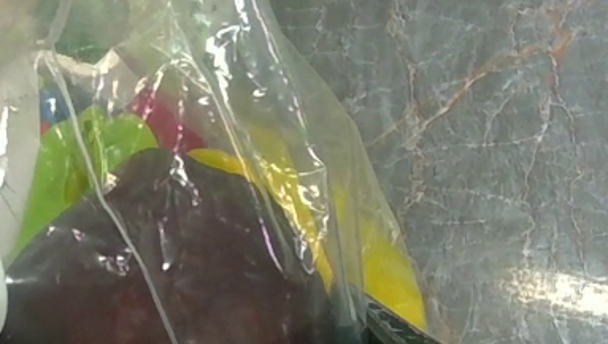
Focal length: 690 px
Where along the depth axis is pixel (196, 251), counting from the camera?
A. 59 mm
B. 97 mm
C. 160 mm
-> B.
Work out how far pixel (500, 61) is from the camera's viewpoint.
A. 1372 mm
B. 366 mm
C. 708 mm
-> B.
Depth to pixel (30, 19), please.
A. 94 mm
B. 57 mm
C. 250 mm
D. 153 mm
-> A.
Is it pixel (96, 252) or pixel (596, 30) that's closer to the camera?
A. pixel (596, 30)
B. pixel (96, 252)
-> B.
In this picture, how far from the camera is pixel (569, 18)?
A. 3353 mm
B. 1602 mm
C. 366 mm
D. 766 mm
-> C.
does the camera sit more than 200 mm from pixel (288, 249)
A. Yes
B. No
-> B.
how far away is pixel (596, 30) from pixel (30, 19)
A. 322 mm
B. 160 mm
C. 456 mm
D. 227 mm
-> A.
